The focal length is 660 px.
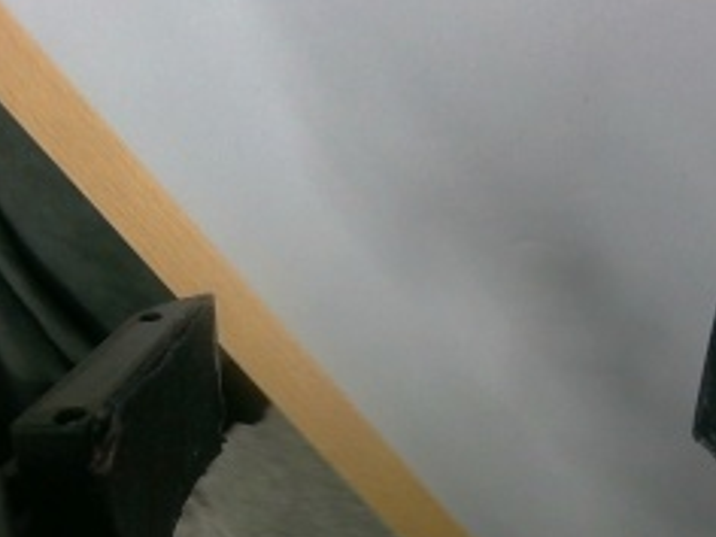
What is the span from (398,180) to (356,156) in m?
0.011

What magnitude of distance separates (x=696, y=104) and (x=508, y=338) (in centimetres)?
6.0

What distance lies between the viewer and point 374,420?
0.164m

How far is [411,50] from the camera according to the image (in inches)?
5.28

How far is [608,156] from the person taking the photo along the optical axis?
0.423ft

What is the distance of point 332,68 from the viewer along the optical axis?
0.140 m

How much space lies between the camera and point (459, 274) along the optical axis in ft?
0.477

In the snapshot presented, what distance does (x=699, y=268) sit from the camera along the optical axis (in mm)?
130

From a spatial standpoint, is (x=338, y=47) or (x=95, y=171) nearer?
(x=338, y=47)

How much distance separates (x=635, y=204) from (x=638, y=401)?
45mm

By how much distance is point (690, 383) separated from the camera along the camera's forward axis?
0.452ft

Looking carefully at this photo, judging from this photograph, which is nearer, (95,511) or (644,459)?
(95,511)

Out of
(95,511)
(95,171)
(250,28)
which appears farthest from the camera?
(95,171)

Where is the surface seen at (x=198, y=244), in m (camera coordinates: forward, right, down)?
(0.163, -0.038, -0.006)

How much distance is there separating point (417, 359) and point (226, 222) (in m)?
0.056

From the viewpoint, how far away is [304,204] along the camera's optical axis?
151 mm

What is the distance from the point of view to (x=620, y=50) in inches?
4.83

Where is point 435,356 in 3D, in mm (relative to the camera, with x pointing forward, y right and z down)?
(153, 18, 21)

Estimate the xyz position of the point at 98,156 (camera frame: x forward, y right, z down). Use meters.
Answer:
(0.164, -0.062, -0.027)

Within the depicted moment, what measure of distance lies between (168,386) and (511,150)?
0.087m

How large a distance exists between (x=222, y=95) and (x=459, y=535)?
12.3 cm

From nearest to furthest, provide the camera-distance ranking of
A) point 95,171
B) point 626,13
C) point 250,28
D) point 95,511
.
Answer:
point 95,511
point 626,13
point 250,28
point 95,171
